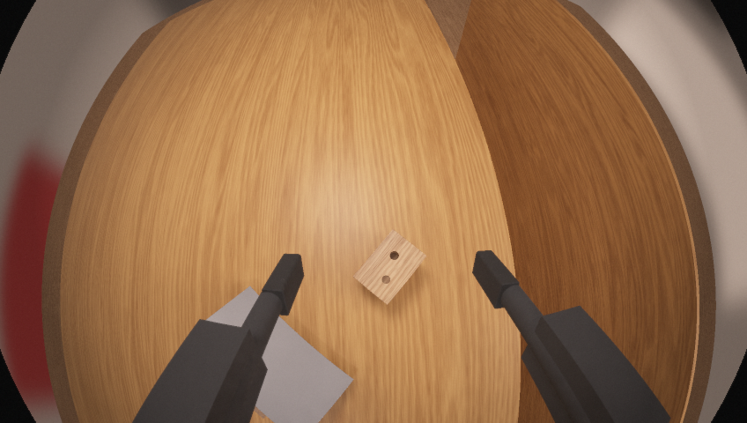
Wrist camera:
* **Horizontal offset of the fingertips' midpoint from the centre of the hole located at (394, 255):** 3 centimeters
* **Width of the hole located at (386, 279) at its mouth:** 1 centimeter
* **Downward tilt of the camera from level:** 72°
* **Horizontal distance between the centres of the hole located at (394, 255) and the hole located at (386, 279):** 3 centimeters
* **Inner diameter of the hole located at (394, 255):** 1 centimeter
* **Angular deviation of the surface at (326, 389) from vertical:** 55°
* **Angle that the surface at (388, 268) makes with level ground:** 0°
